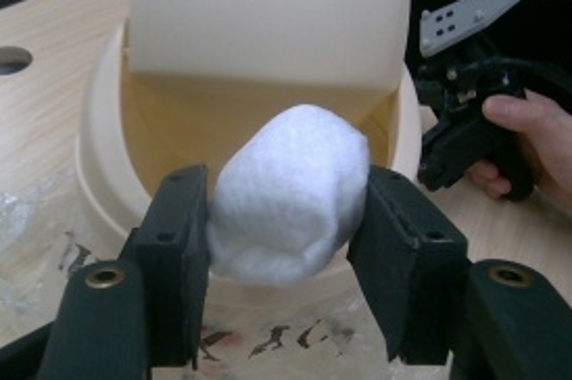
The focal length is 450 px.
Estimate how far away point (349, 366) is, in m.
0.192
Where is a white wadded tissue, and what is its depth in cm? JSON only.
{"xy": [291, 184], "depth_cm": 8.8}
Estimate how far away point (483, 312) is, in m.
0.063
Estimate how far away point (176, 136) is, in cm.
16.6
